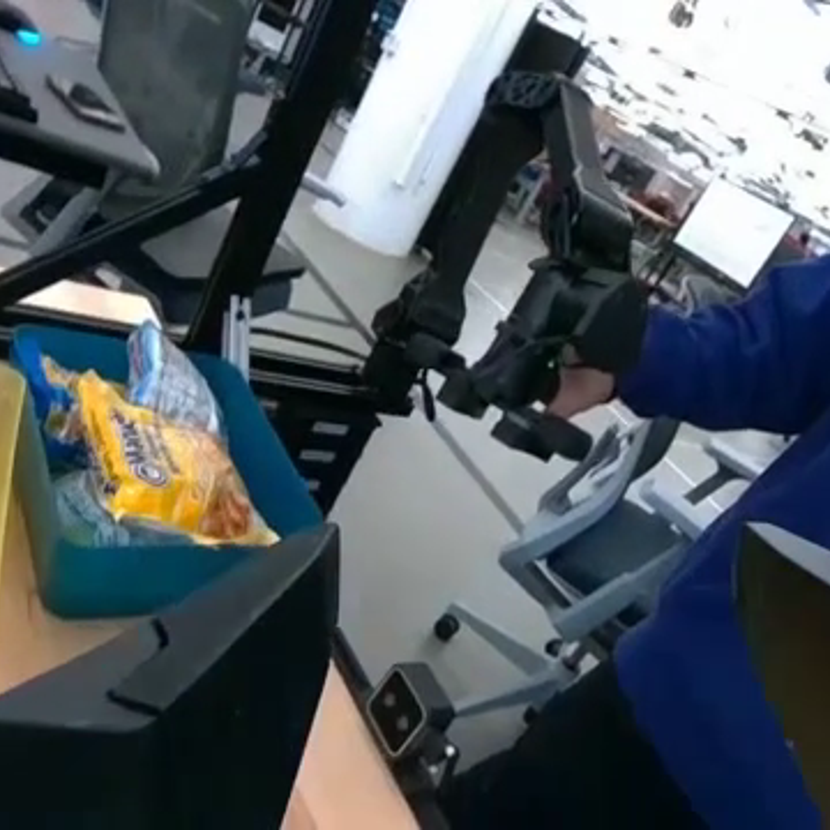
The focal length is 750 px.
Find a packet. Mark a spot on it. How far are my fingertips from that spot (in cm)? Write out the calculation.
Where the fingertips would meet: pixel (546, 553), depth ≈ 11.0 cm
Packet: pixel (164, 476), depth ≈ 45.5 cm
Forward = object depth − fingertip depth = 45.5 − 11.0 = 34.5 cm
Right of the fingertips ≈ -20.1 cm
Down from the fingertips ≈ 1.4 cm
Total distance = √(forward² + right² + down²) = √(34.5² + (-20.1)² + 1.4²) = 40.0 cm
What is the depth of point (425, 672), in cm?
49.3
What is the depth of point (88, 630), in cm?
45.5
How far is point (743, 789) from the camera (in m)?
0.58
